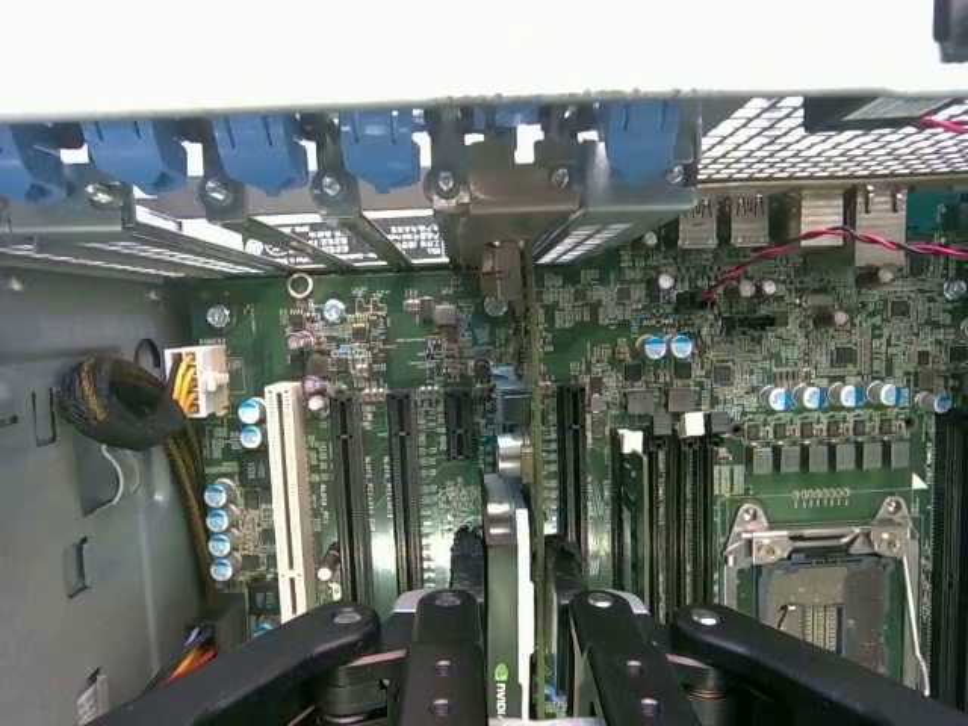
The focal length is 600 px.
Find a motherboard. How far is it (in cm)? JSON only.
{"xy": [711, 439], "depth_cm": 21.6}
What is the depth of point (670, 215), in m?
0.116
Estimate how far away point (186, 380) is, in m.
0.191
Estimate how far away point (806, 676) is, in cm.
7.9
